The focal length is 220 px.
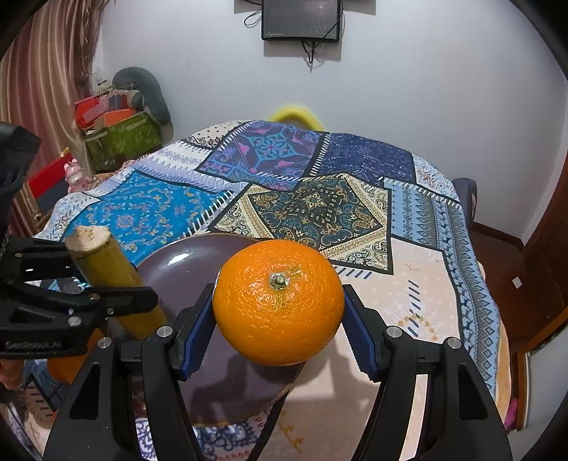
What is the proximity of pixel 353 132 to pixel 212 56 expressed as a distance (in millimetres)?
956

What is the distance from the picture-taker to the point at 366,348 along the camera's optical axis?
0.226 feet

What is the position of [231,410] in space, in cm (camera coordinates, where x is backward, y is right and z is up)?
(-11.7, -3.3, -12.5)

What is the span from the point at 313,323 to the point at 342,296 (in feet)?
0.071

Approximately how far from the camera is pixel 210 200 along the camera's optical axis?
317 mm

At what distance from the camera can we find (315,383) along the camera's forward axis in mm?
146

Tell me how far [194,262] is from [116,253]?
112 mm

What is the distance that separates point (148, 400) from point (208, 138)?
1.636 feet

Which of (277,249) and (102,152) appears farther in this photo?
(102,152)

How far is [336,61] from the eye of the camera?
2.728 ft

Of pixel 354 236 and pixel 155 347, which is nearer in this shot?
pixel 155 347

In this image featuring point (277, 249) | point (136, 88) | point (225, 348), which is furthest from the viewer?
point (136, 88)

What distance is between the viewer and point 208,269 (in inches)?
8.55

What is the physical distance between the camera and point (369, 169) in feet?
1.202

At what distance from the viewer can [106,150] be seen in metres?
1.022

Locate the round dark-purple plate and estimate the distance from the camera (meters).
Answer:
(185, 270), 0.215 meters

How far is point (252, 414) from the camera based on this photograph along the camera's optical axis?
112 millimetres

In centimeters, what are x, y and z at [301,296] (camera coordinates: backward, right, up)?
(-8.5, 0.9, -2.4)
